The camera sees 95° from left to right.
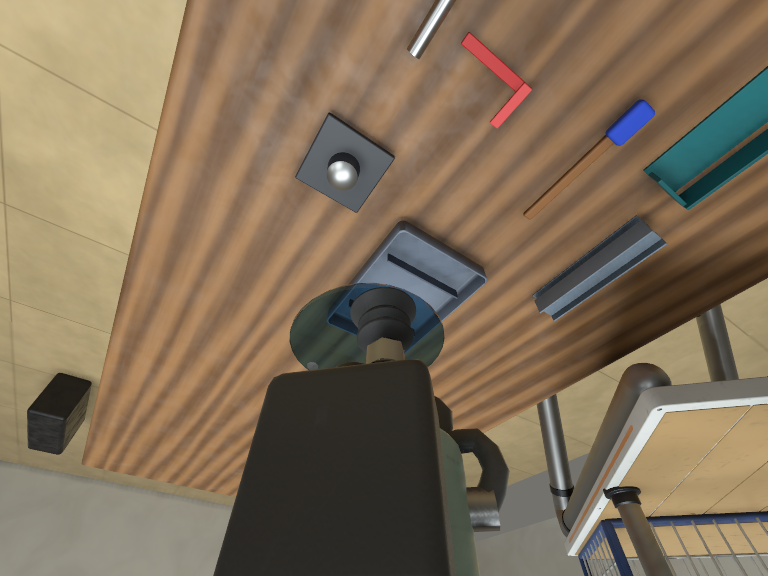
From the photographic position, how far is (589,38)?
0.35 metres

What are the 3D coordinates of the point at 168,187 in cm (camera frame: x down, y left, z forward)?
(-13.1, 28.1, 46.2)

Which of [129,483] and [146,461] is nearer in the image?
[146,461]

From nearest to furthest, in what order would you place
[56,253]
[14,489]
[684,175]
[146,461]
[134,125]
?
[684,175]
[146,461]
[134,125]
[56,253]
[14,489]

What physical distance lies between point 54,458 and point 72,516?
1.689 ft

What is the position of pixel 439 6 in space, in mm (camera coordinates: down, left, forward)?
(-257, -51, 324)

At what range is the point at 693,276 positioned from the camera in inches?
21.75

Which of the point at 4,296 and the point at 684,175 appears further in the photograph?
the point at 4,296

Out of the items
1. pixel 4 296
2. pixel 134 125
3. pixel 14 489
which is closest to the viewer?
pixel 134 125

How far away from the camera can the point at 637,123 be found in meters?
0.39

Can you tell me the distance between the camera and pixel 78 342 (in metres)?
1.86

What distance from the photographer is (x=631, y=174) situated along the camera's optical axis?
444mm

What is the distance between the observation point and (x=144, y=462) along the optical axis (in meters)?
1.04

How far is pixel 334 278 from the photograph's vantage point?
562 mm

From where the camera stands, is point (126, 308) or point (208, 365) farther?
point (208, 365)

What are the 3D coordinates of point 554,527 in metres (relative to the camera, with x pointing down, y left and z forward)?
(2.469, -1.758, 3.656)

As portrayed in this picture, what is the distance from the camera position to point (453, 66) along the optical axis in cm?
36.8

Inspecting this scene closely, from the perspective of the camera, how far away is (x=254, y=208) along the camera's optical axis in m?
0.48

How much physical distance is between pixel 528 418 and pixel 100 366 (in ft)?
8.55

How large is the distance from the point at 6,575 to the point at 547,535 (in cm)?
457.0

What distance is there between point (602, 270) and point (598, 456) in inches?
12.12

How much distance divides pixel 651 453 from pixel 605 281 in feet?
0.77

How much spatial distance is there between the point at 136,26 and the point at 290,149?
3.082 ft
